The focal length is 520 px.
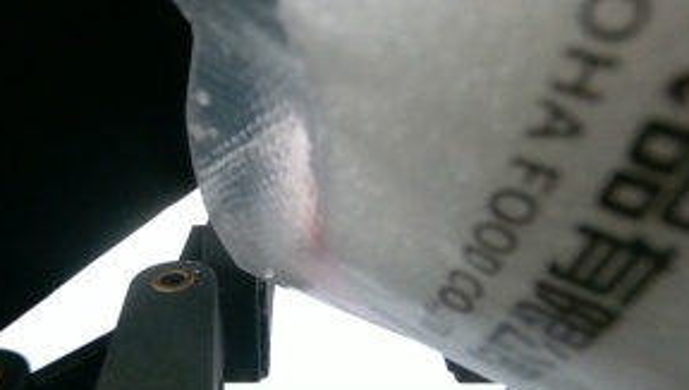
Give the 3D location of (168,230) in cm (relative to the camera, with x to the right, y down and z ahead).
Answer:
(-14.3, 2.9, 41.3)

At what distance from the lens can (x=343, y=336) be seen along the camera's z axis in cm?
29.3

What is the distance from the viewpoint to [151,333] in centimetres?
6.7

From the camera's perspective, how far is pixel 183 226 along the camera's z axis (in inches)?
16.22

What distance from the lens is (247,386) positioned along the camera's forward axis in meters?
0.29

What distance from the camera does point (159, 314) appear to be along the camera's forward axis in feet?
0.23

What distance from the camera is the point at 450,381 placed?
10.12 inches

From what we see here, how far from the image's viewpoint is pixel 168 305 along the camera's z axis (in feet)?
0.24

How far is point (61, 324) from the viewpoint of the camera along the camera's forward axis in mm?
372

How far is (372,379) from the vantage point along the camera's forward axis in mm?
269
